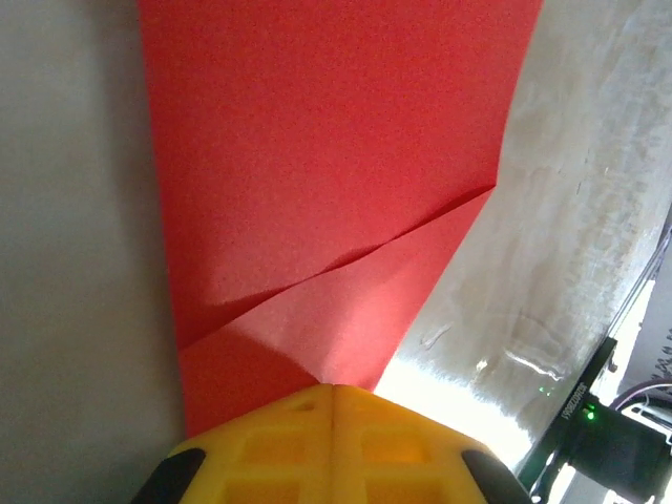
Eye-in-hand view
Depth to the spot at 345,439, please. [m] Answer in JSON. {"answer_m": 0.066}
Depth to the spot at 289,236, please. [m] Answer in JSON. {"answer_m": 0.070}
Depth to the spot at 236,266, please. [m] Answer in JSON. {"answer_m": 0.064}
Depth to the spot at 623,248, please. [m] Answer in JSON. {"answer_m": 0.314}
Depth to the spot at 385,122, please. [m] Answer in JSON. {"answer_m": 0.078}
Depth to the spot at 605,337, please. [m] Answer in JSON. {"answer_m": 0.398}
